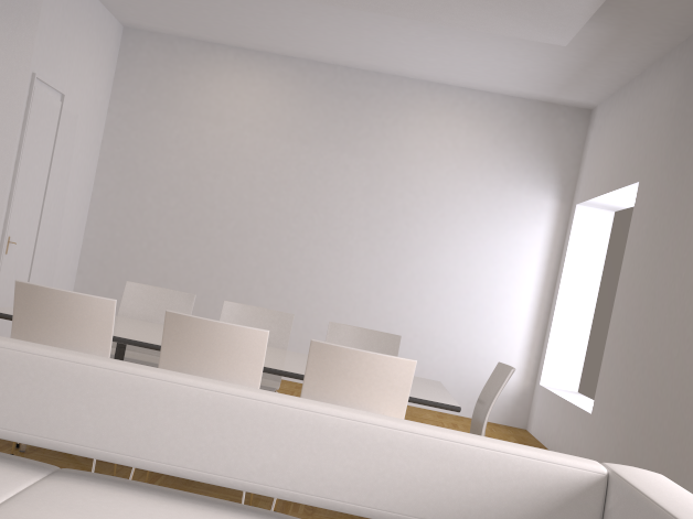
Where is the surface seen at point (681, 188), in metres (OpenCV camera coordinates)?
(2.32, -0.49, 6.99)

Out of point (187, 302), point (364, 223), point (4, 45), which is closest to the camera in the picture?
point (187, 302)

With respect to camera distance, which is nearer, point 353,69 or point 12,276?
point 12,276

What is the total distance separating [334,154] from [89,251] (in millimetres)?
2930

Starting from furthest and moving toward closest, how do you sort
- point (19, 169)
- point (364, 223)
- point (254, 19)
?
point (364, 223) > point (254, 19) > point (19, 169)

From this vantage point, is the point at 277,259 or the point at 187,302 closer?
the point at 187,302

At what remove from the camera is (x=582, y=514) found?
2.61m

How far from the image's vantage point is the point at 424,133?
423 inches

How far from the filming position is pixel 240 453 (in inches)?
103

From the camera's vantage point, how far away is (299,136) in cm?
1077

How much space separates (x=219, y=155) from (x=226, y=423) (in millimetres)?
8367

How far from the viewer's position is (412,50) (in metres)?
9.53

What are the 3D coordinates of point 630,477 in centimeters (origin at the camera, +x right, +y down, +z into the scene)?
(73, 57, 257)

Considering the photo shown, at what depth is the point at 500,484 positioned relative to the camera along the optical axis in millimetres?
2620

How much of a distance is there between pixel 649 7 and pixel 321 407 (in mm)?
5383

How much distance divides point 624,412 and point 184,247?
534 cm

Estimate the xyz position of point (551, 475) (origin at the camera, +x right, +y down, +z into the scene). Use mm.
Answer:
(543, 577, 2631)

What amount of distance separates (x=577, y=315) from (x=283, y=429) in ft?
27.0

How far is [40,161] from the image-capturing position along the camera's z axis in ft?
29.2

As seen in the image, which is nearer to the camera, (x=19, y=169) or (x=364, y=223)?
(x=19, y=169)

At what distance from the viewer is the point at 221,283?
10744mm

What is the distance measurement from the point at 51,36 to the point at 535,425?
6.10m

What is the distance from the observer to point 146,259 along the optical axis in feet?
35.3
